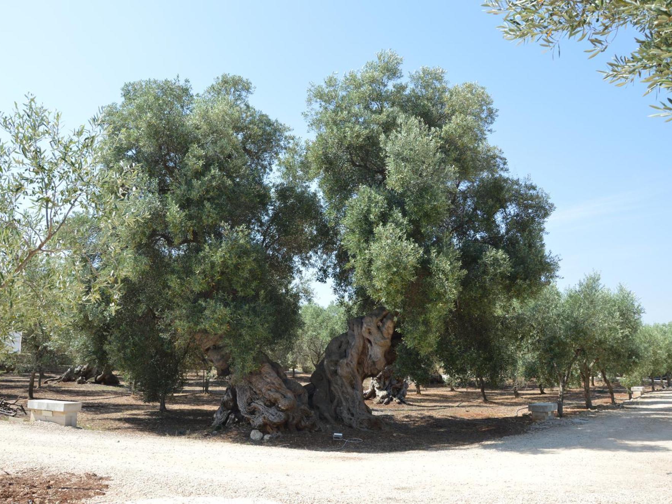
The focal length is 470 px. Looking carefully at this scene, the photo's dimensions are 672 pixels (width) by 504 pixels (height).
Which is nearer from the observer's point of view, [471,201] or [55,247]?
[55,247]

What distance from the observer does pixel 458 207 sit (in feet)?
63.9

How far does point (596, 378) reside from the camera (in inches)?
2427

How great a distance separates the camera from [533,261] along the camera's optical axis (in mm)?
16467

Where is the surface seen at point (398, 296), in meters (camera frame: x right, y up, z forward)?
(1.90, -1.37, 14.68)

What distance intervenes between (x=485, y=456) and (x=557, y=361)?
11.4 metres

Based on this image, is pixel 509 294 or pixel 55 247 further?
pixel 509 294

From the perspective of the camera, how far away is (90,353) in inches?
760

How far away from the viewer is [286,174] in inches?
748

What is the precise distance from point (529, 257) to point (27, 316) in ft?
49.1

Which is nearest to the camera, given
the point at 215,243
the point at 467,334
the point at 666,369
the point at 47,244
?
the point at 47,244

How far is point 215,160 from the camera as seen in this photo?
16796mm

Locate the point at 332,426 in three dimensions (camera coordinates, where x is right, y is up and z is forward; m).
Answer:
(-0.12, -6.22, 16.96)

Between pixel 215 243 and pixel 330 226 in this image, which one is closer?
pixel 215 243

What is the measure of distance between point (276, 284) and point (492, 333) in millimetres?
8876

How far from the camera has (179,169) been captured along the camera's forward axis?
16.7 meters

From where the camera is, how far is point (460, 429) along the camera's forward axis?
766 inches

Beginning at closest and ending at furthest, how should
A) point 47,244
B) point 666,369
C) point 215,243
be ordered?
point 47,244
point 215,243
point 666,369

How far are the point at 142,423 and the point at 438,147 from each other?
595 inches

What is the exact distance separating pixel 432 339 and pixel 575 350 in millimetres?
12072

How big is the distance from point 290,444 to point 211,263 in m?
6.16

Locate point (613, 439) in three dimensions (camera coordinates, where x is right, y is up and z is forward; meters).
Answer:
(8.80, -5.94, 15.38)

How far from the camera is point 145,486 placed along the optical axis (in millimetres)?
7765
